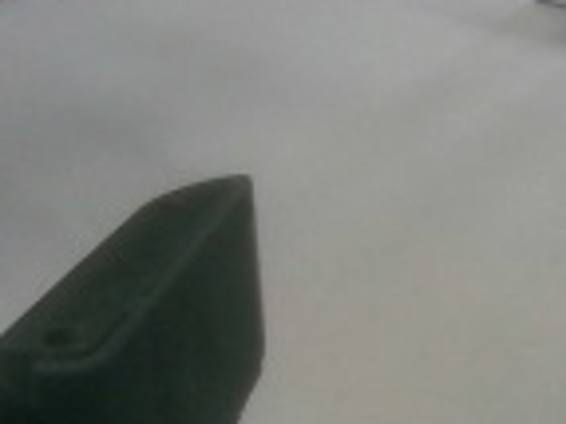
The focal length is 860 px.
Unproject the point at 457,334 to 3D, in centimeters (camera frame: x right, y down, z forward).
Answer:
(4.9, 3.5, 24.2)

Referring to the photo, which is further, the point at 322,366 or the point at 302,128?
the point at 302,128

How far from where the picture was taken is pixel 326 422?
0.237m

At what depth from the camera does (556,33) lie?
1.120 ft

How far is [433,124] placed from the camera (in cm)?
32.2

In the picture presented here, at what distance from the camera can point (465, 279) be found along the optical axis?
25.7cm

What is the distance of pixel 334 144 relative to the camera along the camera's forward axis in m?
0.336

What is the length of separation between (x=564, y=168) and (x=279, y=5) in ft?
0.698

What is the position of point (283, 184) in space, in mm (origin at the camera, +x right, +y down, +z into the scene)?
(1, -10, 328)

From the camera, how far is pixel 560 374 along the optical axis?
0.716ft

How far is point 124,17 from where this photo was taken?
1.618 feet

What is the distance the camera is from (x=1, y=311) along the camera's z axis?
0.326 metres

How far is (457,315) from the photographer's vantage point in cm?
24.7

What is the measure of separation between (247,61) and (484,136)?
0.142 metres

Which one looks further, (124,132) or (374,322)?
(124,132)

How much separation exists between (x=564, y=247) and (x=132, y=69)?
10.16 inches

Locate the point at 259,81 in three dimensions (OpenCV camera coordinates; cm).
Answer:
(-0.9, -5.8, 39.3)

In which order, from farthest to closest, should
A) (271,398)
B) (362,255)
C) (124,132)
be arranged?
(124,132)
(362,255)
(271,398)

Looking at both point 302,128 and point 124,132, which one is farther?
point 124,132

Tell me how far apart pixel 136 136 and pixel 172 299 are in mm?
319

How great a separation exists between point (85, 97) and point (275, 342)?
212mm

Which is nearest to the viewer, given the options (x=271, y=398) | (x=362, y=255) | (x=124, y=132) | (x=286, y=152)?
(x=271, y=398)

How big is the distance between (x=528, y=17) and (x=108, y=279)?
0.319m
